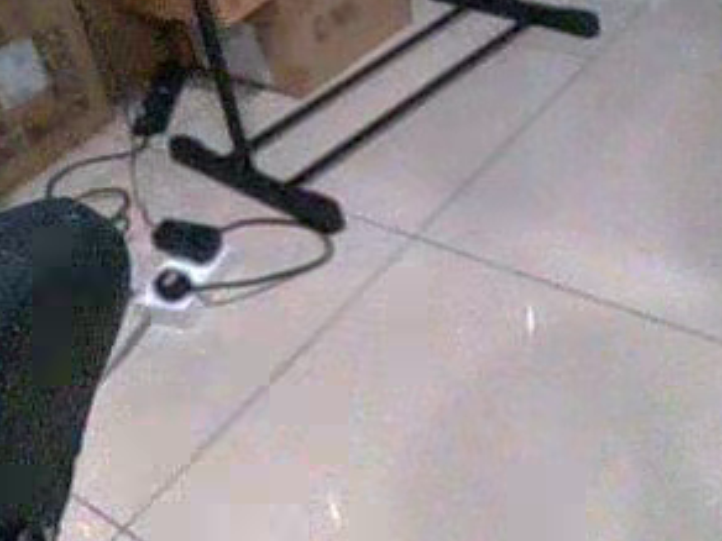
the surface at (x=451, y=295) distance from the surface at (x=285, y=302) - 0.2 metres.
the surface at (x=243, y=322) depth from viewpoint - 1.2 metres.
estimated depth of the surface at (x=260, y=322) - 1.2 metres.
